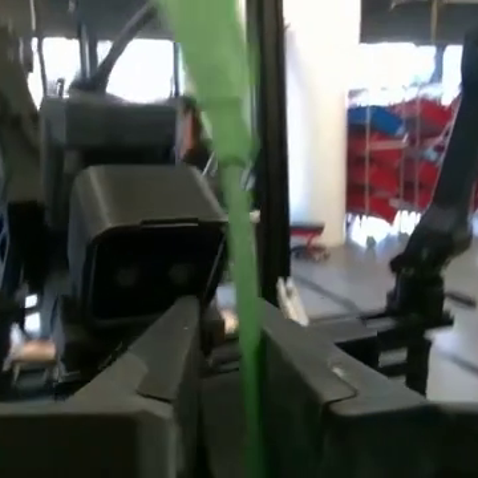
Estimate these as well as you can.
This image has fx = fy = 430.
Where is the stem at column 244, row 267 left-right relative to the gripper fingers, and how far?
Best guess: 4 mm right.
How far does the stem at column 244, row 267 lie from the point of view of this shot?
That's 92 mm.
